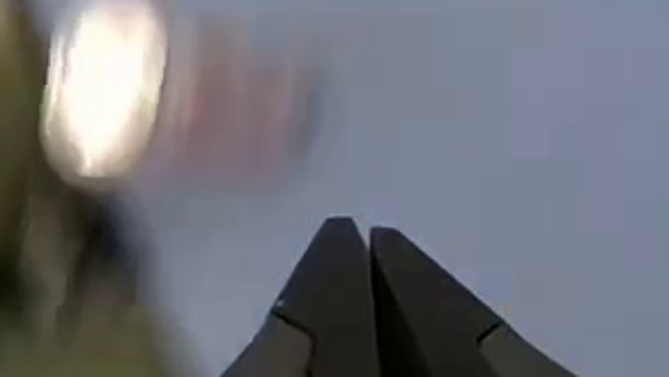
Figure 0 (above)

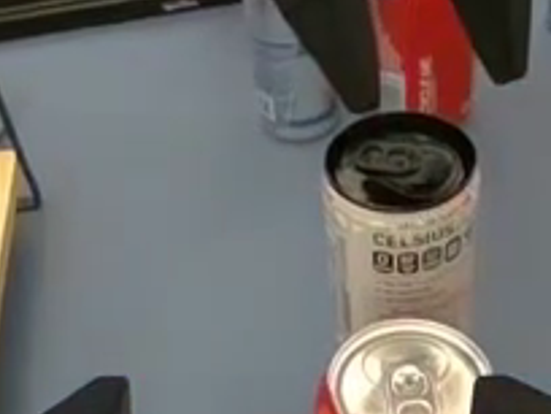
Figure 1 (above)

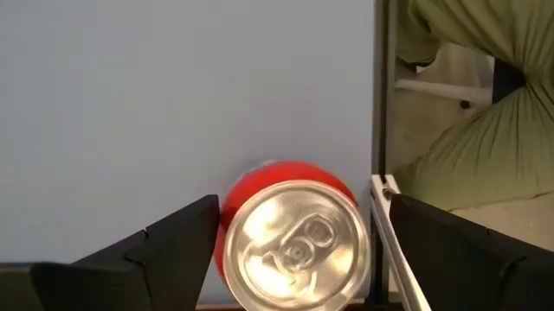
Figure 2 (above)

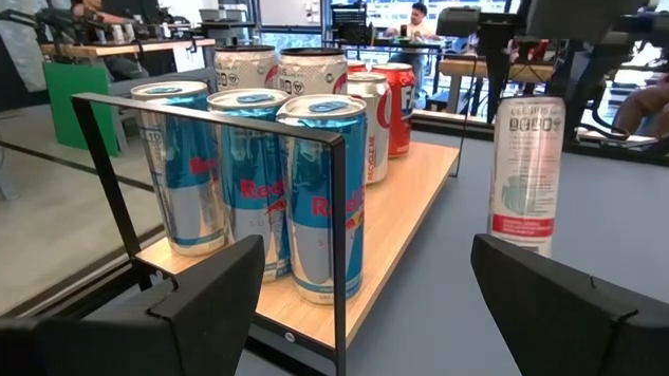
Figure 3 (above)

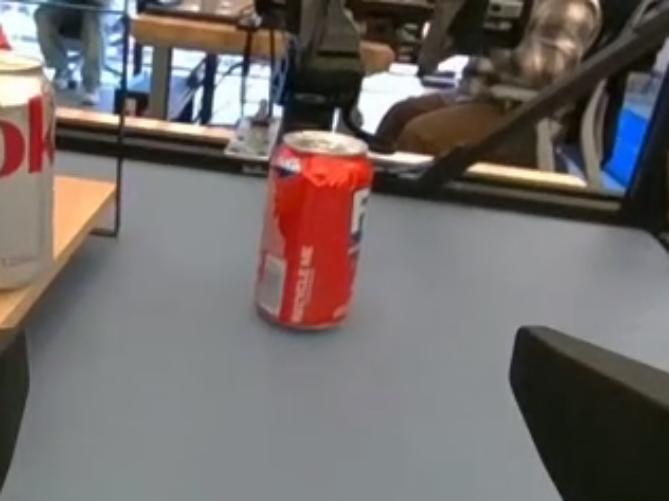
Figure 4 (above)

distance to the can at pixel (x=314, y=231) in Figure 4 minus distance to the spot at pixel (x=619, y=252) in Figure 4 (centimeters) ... -29.9
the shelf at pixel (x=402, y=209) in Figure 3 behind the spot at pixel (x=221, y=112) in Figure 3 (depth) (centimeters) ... 15.4
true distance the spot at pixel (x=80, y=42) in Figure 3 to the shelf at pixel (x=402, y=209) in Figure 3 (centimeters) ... 416.9
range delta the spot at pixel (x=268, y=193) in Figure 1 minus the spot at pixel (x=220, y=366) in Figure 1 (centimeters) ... 9.2
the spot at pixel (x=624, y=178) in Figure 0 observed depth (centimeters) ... 32.0
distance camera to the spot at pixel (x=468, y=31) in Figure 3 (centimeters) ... 28.5
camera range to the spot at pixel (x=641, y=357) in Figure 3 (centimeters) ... 5.3
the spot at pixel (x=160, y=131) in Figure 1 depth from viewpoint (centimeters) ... 60.1
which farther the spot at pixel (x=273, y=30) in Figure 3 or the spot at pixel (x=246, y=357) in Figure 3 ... spot at pixel (x=273, y=30) in Figure 3
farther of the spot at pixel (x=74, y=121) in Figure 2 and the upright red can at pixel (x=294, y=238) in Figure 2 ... spot at pixel (x=74, y=121) in Figure 2
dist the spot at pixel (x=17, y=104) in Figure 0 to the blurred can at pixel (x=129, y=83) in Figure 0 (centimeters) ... 21.6
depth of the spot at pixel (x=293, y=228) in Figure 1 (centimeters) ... 52.0
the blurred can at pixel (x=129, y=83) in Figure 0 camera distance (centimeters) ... 26.9
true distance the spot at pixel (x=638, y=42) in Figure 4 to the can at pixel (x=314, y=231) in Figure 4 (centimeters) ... 53.0
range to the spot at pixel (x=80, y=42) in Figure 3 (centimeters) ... 332.3
